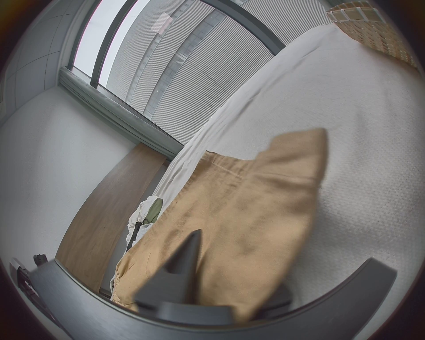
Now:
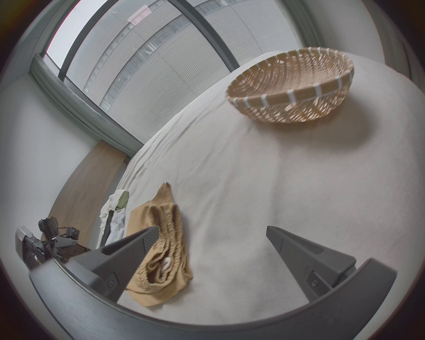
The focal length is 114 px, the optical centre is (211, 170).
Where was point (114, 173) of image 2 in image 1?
[153, 176]
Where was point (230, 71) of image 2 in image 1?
[274, 55]
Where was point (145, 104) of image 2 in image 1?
[184, 101]
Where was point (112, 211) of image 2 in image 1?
[140, 223]
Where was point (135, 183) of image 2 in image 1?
[171, 188]
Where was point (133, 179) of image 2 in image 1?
[170, 183]
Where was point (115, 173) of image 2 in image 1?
[154, 177]
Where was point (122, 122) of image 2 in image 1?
[161, 123]
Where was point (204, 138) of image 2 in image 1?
[300, 96]
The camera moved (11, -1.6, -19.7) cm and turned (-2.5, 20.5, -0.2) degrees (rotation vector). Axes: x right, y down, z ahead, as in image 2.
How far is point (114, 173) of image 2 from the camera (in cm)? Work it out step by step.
Same point in image 1: (153, 176)
Lens distortion: too large to triangulate
Depth by eye ≈ 101.6 cm
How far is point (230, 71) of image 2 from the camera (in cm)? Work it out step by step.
Same point in image 1: (274, 55)
Lens distortion: too large to triangulate
Depth by eye ≈ 91.5 cm
